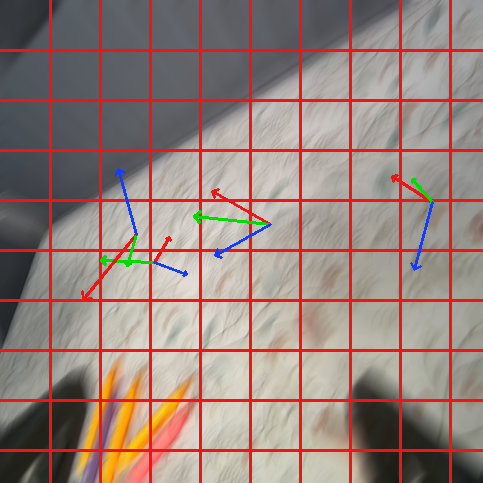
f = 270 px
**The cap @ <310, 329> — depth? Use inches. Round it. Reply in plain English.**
It's 10 inches away.

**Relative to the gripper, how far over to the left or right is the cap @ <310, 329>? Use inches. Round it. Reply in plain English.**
It's 4 inches to the right.

